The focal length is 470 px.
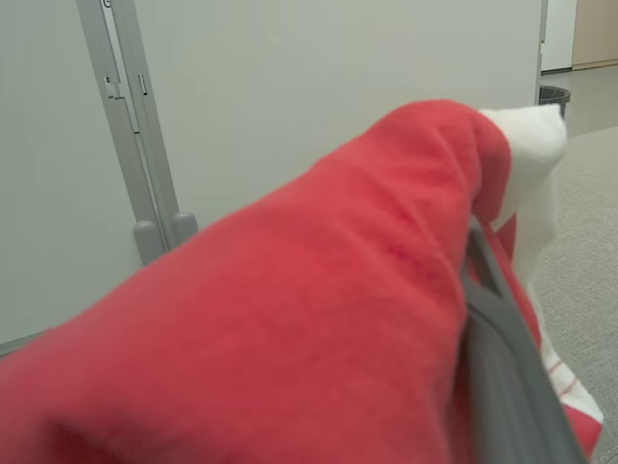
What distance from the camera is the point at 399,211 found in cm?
7.9

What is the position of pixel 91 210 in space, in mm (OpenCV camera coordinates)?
(-377, -41, 934)

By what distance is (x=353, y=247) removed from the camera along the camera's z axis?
74 mm

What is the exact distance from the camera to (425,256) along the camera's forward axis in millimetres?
75

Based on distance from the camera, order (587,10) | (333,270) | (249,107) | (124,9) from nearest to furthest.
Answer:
(333,270) < (124,9) < (249,107) < (587,10)

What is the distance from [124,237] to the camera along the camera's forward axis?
97.5 centimetres

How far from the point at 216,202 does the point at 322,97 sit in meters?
0.30

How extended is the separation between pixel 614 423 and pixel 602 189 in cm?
34.7

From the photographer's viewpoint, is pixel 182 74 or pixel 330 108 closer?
pixel 182 74

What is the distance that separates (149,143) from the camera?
920 millimetres

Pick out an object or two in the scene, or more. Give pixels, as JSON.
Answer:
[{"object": "garment", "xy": [238, 320]}]

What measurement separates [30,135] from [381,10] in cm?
68.2

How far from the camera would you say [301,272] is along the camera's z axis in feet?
0.24

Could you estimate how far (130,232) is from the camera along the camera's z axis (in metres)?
0.98

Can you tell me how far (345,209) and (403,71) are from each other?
1.05m

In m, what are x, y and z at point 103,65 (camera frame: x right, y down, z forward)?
(-0.338, -0.279, 0.849)

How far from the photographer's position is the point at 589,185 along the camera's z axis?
55.5 cm

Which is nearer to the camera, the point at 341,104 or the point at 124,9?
the point at 124,9
